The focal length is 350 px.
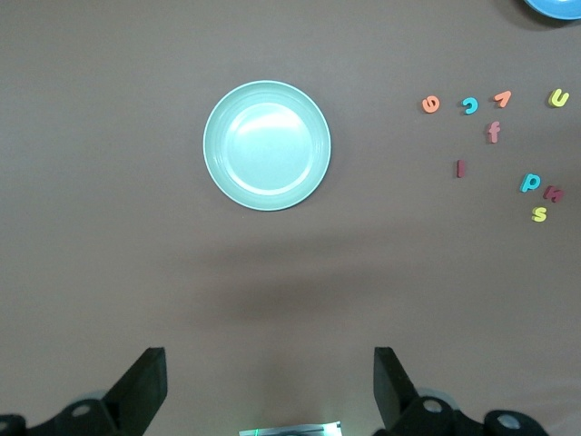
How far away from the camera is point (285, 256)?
599 mm

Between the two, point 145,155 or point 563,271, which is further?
point 563,271

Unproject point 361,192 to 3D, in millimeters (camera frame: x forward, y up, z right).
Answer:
(582, 49, 113)

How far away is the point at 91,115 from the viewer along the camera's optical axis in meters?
0.552

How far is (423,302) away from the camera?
2.026ft

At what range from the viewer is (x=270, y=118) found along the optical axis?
0.553m

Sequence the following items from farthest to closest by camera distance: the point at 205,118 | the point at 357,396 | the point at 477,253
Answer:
the point at 357,396
the point at 477,253
the point at 205,118

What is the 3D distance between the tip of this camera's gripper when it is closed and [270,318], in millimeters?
468

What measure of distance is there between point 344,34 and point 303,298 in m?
0.432

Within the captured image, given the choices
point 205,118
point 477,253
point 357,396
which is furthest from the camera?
point 357,396

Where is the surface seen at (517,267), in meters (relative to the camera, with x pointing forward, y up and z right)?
(0.609, -0.079, 0.392)

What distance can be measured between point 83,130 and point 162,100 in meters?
0.137

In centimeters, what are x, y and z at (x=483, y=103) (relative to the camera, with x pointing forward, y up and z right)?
(55.9, 19.1, 30.5)

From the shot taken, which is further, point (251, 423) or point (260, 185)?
point (251, 423)

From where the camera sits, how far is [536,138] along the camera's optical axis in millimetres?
571

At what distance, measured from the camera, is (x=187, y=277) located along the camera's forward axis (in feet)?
1.977

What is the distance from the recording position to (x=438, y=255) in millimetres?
603

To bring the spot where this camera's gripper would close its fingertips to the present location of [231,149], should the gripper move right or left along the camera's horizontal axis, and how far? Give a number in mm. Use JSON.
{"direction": "left", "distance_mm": 89}

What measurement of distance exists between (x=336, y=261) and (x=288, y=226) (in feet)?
0.333

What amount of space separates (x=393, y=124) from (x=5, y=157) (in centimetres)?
62.6

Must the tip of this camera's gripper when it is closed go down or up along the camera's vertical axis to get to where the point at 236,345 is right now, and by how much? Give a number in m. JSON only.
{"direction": "down", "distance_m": 0.158}

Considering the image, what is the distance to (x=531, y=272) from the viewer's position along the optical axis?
61.1 cm

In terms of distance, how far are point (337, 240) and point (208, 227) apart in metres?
0.217

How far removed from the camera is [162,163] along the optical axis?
0.568 meters

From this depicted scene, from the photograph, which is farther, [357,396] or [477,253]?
[357,396]

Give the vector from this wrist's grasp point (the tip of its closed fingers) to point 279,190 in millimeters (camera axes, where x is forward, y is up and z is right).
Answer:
(409, 114, -13)

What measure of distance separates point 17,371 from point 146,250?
1.102ft
